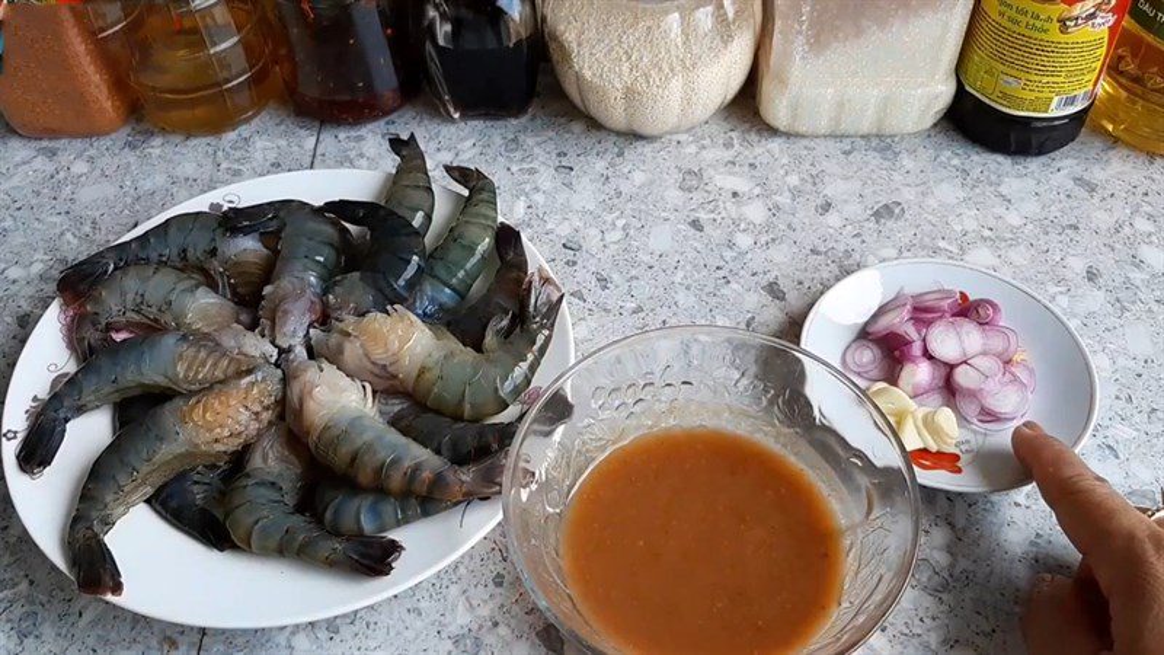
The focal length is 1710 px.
[request] How far does the camera sit from the surface at (255, 553)?
[reply] About 67.1 centimetres from the camera.
[request] Quick one: depth of the small white plate at pixel (1019, 312)?
[reply] It's about 75.9 centimetres away.
[request] Of the surface at (95, 92) and the pile of shrimp at pixel (300, 373), which is a longer way from the camera?
[reply] The surface at (95, 92) sits farther back.
[request] What is the distance between the camera and the raw shrimp at pixel (127, 382)?
[reply] The depth is 71.1 centimetres.
[request] How far is the surface at (333, 494) from the small white plate at pixel (1019, 312)?
[reply] It comes to 31.1 centimetres.
[request] Not the pixel distance, the real one: how far is the raw shrimp at pixel (127, 382) from the pile of shrimp at pixel (300, 373)?
[reply] Estimated: 7.2 centimetres.
